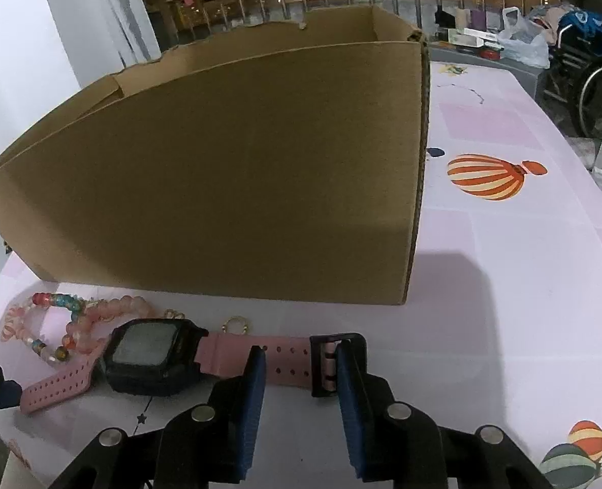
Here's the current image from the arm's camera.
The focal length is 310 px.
| depth reading for the cardboard box at pixel (225,182) | 0.099 metres |
| tablecloth pixel | (530,309) |
| the buckle-end strap at pixel (289,357) distance to camera | 0.118 metres |
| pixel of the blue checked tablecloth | blue checked tablecloth not found |
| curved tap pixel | not found |
